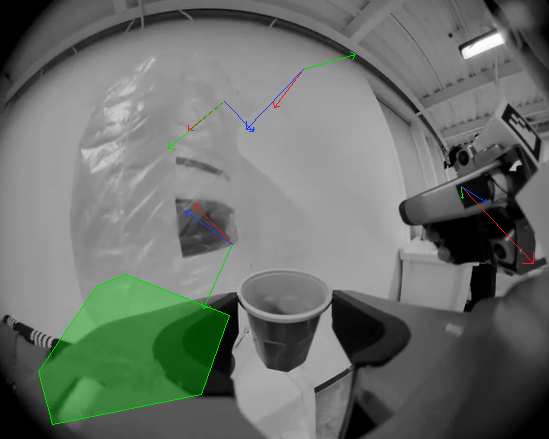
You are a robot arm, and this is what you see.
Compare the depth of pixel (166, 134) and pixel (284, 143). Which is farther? pixel (284, 143)
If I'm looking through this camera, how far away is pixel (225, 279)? I'd estimate 42.0 cm.
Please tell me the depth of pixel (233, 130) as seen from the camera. Roughly 47.7 cm.
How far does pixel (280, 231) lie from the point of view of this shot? Roughly 49.6 cm from the viewpoint.
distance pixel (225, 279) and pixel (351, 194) ~67.0 cm
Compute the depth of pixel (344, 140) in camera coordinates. Looks like 68.1 cm.
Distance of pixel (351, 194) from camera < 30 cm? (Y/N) N
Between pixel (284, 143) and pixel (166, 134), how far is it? Roughly 45.7 cm in a straight line.
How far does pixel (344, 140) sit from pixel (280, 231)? The distance is about 64.5 cm.
